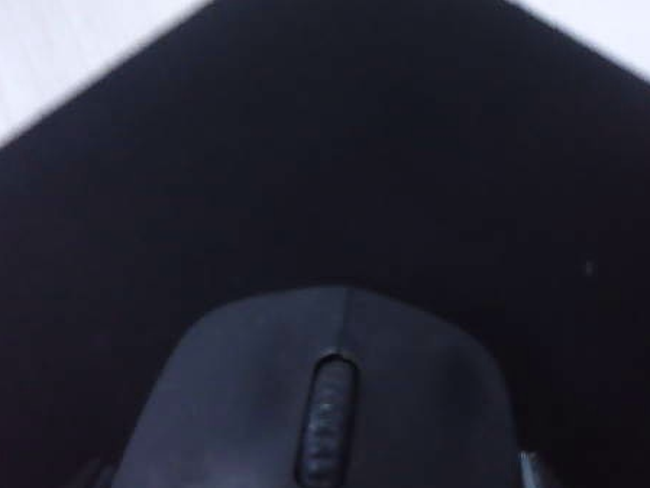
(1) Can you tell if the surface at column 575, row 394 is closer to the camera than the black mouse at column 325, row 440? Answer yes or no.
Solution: No.
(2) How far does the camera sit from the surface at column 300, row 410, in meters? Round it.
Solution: 0.09 m.
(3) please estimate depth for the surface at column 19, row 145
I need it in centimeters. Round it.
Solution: 17 cm.
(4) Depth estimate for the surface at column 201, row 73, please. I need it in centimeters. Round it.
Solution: 17 cm.
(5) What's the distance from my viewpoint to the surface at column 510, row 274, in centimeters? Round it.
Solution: 13 cm.
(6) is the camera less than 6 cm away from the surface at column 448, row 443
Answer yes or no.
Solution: No.
